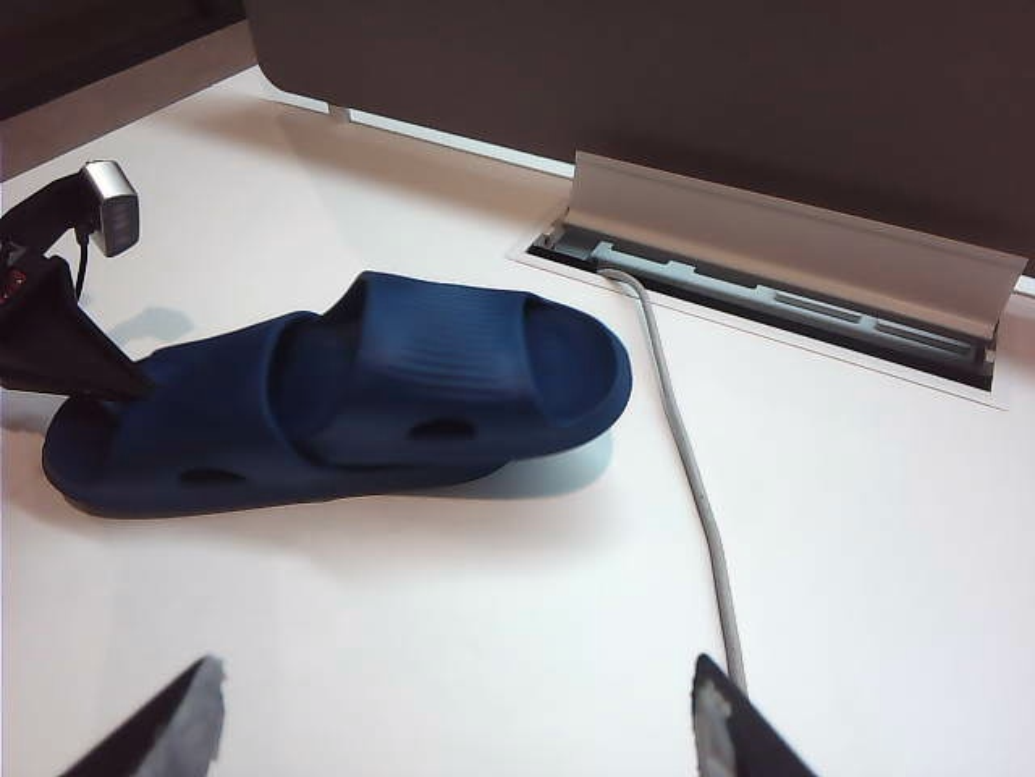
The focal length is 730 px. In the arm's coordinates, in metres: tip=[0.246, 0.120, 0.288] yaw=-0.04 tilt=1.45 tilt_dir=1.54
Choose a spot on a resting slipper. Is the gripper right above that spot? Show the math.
Resting slipper: at (422, 384)
Going straight down, the gripper lands: below the image
Error right in the image: about -0.051 m
Error up in the image: about 0.245 m
Image right, in the arm's axes = (cos(yaw), sin(yaw)) = (cos(-0.04), sin(-0.04)) = (0.999, -0.040)
Image up, in the arm's axes = (-sin(yaw), cos(yaw)) = (0.040, 0.999)
Move = error right * image right + error up * image up = -0.051 * (0.999, -0.040) + 0.245 * (0.040, 0.999) = (-0.041, 0.247) m
Goal = tip + move = (0.246, 0.120) + (-0.041, 0.247) = (0.205, 0.367) m
Distance to move = sqrt((-0.041)^2 + 0.247^2) = 0.250 m
Lined up (within 0.02 m)? 0.250 >= 0.02, so no
